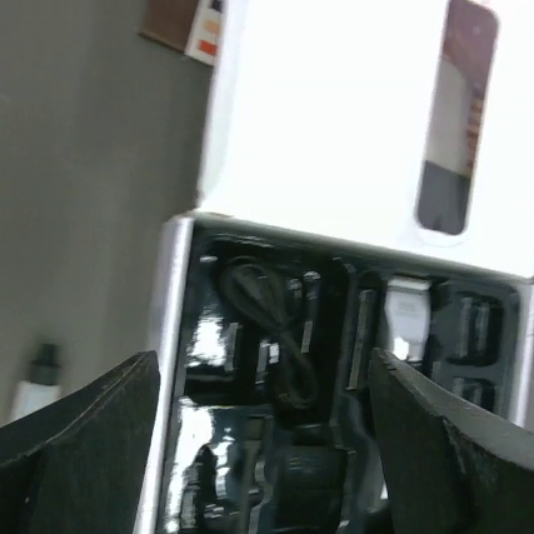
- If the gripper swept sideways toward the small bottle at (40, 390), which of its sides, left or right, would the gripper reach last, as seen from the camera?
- left
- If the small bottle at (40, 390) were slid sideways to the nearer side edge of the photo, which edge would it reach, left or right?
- left
